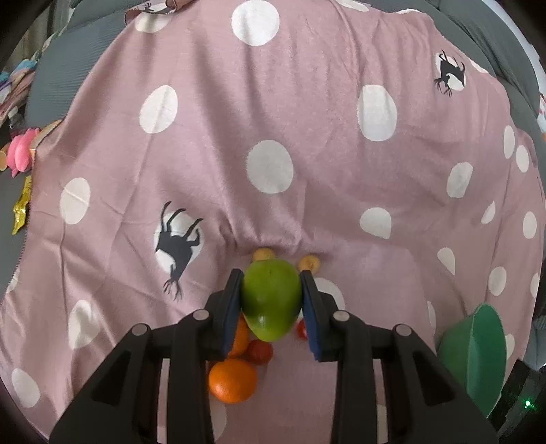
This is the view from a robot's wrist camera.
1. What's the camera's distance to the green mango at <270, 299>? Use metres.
About 0.096 m
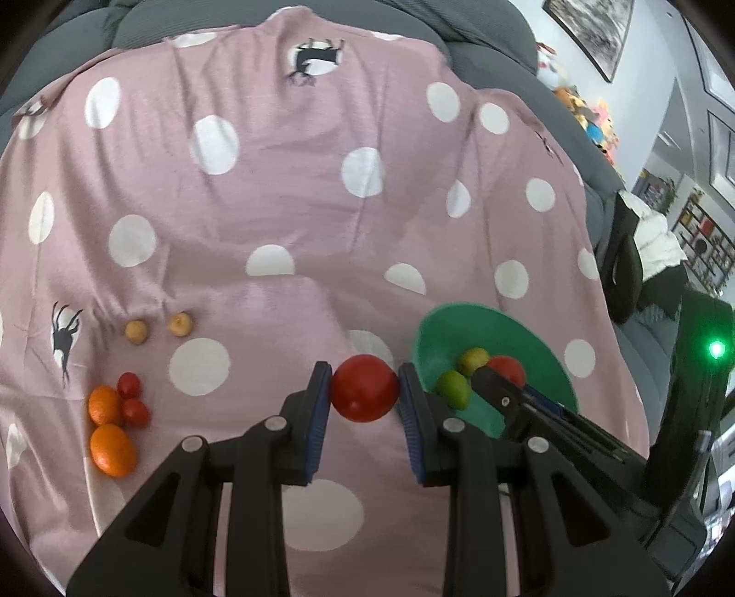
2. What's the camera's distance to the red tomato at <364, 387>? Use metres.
About 0.108 m
